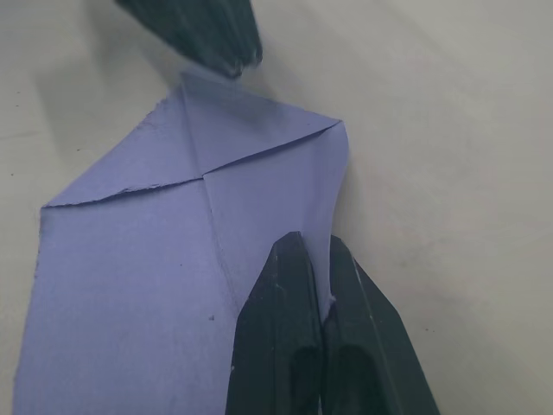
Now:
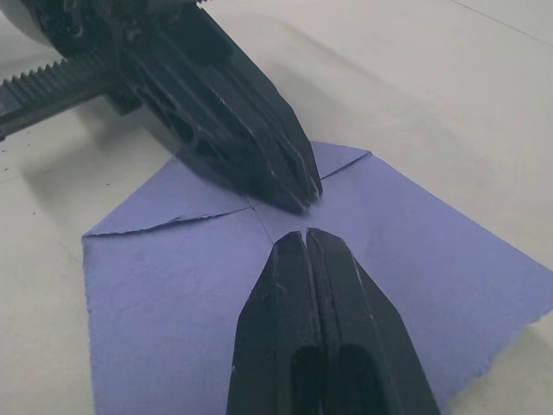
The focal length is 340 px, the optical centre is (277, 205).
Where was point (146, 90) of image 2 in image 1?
moved
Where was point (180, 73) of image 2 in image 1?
moved
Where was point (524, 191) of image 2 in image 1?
[509, 191]
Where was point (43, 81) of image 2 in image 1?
moved
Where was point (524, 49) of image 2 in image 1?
out of view
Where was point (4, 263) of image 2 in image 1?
out of view
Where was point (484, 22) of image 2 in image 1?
out of view
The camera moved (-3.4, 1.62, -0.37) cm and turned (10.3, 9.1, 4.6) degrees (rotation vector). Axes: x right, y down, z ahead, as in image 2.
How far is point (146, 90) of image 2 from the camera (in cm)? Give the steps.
Match in image 1: it moved, so can't triangulate
Depth ≈ 10.7 cm
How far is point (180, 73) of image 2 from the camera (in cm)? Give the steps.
Match in image 1: it moved, so can't triangulate
Depth ≈ 10.1 cm
